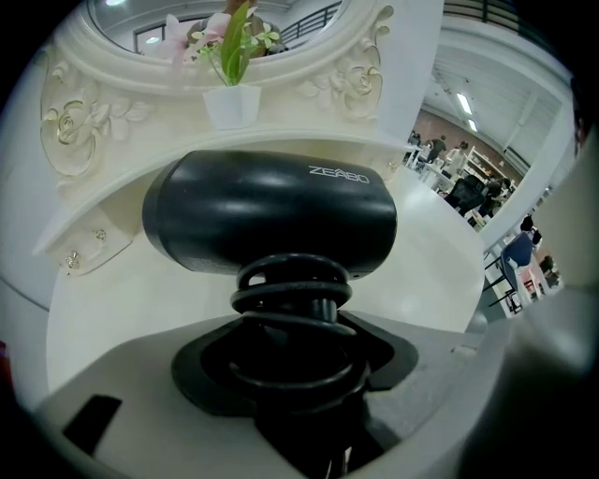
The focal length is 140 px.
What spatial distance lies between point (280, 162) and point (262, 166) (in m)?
0.011

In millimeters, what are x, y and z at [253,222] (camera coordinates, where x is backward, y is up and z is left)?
(-70, 9, 23)

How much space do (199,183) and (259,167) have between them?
0.034 metres

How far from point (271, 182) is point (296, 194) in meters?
0.014

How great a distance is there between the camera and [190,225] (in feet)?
0.218

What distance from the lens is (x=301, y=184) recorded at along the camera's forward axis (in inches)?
2.87

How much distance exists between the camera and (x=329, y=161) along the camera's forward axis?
87mm

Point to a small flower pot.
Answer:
(231, 106)

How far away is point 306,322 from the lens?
0.069 m

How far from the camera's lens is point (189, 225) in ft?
0.218

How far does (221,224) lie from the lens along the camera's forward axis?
0.068 meters

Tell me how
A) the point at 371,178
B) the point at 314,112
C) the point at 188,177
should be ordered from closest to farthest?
the point at 188,177 → the point at 371,178 → the point at 314,112

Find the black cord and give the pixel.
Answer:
(292, 293)

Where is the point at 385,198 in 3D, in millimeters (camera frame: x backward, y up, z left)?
(-82, 27, -56)

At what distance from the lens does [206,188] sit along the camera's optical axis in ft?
0.213

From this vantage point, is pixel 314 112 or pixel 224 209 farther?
pixel 314 112

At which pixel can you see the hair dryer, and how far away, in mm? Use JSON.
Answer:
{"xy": [270, 224], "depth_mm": 72}

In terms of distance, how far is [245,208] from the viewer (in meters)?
0.068

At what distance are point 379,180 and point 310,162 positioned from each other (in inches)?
2.05

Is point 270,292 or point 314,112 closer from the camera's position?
point 270,292
